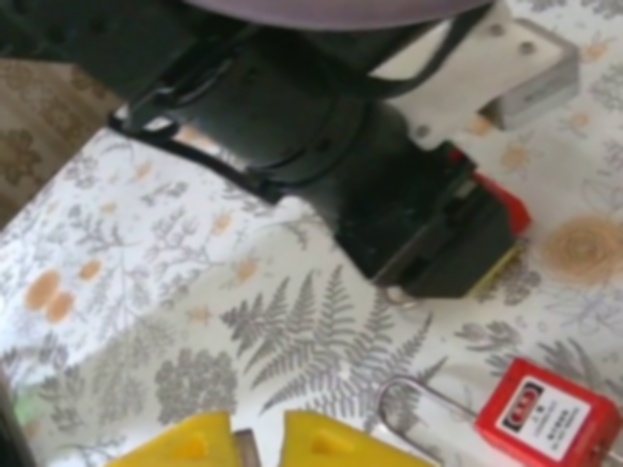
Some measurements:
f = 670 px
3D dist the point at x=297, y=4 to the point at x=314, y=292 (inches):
10.4
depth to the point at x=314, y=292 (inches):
16.5
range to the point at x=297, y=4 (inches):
6.8
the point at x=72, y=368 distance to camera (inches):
19.1
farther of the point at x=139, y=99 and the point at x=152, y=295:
point at x=152, y=295
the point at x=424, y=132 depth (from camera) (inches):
11.2
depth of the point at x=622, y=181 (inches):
14.2
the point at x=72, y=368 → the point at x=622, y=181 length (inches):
15.1
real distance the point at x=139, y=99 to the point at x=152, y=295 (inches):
11.9
